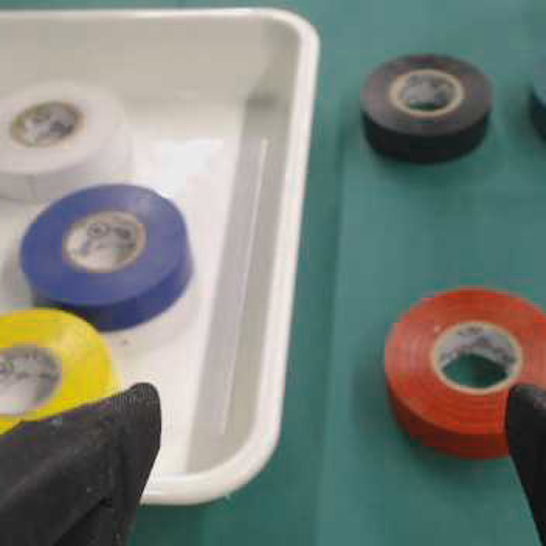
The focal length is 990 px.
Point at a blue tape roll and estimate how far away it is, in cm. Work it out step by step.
Pixel: (106, 255)
Endpoints: (25, 274), (186, 242)
Span in pixels = √((186 − 25)² + (274 − 242)²) = 164 px
Actual span ≈ 7.2 cm
Distance = focal length × actual span ÷ span in pixels = 990 × 7.2 ÷ 164 = 43.5 cm
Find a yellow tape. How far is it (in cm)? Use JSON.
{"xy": [36, 363], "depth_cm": 41.4}
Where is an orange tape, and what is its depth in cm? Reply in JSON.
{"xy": [450, 418], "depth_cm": 38.2}
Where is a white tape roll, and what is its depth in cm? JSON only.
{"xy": [50, 140], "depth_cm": 50.5}
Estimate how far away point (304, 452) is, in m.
0.398
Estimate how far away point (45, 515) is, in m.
0.118
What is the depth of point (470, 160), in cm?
50.1
